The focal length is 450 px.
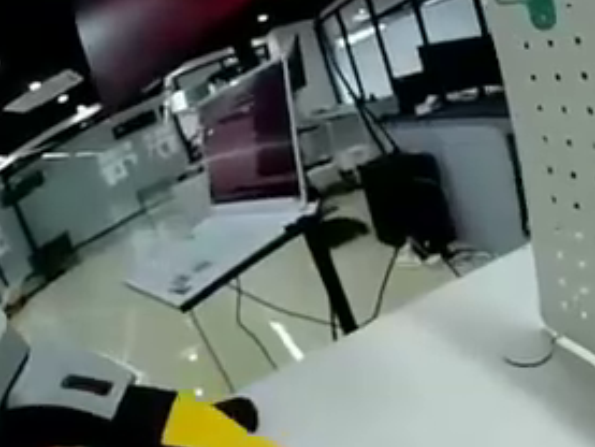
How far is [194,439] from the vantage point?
0.418 feet

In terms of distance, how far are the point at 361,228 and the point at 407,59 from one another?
8.446 ft

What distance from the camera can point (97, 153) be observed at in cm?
565.8

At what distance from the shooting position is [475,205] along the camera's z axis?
2288mm

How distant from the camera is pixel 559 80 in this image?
279 millimetres

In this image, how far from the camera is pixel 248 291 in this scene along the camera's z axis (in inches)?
127.29

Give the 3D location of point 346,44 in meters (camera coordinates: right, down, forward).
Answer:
(0.533, -2.423, 5.721)

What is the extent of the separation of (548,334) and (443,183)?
2159 mm

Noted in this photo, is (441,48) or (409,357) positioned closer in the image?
(409,357)

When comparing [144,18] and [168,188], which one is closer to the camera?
[144,18]

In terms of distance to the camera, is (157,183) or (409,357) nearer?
(409,357)

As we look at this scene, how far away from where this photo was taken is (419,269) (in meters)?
2.444

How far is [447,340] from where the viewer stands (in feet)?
1.480

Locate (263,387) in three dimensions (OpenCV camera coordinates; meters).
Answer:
(-0.043, 0.186, 0.497)

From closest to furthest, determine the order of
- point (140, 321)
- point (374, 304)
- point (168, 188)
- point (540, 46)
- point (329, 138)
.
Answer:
1. point (540, 46)
2. point (374, 304)
3. point (140, 321)
4. point (329, 138)
5. point (168, 188)

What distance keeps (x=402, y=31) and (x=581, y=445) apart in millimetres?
5227

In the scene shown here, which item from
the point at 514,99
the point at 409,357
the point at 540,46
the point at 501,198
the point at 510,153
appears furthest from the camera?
the point at 501,198

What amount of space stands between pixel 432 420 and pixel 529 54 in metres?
0.314

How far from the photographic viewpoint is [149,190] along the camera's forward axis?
5.777m

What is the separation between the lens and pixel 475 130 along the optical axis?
210.7cm

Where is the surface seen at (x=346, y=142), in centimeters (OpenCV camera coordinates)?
(50.2, -88.4, 488.0)

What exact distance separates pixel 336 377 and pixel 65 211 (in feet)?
19.970

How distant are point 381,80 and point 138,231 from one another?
346.3 centimetres
